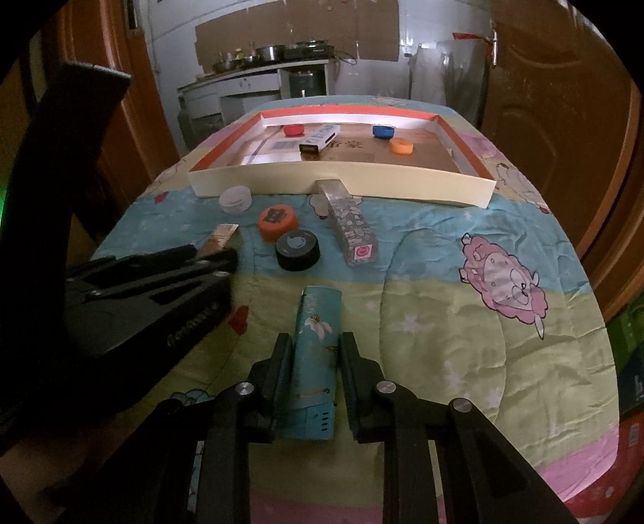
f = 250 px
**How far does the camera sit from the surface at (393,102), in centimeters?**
I'd say 48.2 cm.

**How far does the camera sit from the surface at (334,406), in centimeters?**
I'd say 10.2 cm.

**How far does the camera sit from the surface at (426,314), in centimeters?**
I'd say 13.2 cm.

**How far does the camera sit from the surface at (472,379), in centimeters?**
I'd say 10.5 cm.

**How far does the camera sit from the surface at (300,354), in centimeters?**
I'd say 11.4 cm.

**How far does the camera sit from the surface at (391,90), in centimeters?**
I'd say 154.5 cm.

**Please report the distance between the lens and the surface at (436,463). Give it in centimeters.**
It's roughly 8.2 cm from the lens.

